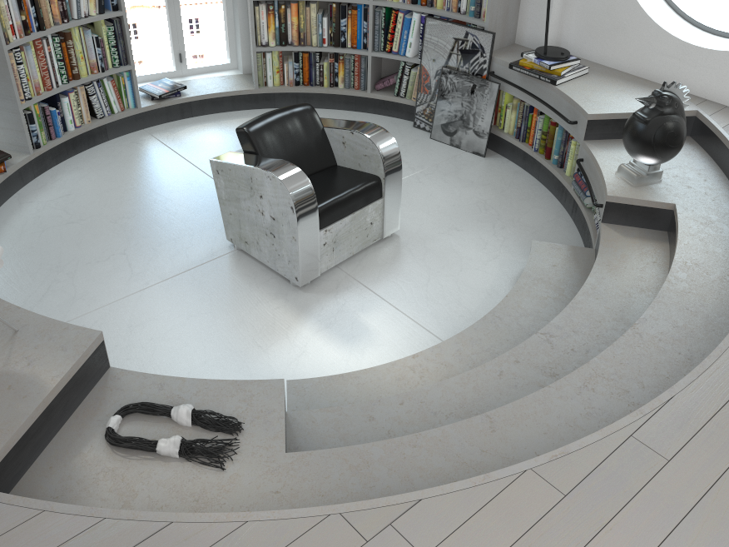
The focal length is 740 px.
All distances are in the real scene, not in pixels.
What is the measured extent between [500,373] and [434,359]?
1.30ft

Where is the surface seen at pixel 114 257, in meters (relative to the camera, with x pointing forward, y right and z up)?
(4.24, -1.43, 0.09)

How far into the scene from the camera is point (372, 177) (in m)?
4.16

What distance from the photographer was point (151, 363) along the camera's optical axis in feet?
11.7

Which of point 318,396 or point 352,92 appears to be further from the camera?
point 352,92

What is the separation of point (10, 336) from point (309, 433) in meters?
1.12

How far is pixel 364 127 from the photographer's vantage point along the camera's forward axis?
4.19 metres

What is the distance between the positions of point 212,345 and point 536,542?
2.07 metres

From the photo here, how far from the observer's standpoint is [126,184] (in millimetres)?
4923

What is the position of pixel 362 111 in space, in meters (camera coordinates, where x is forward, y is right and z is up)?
(5.94, -0.02, 1.31)

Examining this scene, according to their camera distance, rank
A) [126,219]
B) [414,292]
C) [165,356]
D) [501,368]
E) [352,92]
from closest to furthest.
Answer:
[501,368] → [165,356] → [414,292] → [126,219] → [352,92]

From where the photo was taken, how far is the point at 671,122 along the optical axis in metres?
3.76

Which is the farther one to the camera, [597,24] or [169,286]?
[597,24]

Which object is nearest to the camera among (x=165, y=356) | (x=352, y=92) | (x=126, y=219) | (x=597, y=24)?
(x=165, y=356)

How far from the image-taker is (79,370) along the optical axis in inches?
102

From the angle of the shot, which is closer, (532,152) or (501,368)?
(501,368)

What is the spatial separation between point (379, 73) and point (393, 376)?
11.2 ft

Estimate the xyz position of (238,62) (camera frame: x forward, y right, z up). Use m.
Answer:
(6.13, -1.06, 1.78)

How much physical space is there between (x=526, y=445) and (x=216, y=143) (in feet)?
12.1

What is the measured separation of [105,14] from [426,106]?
7.82 feet

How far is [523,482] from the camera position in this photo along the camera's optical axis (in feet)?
7.18

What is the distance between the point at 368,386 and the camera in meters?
3.21

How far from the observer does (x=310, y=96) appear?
5921mm
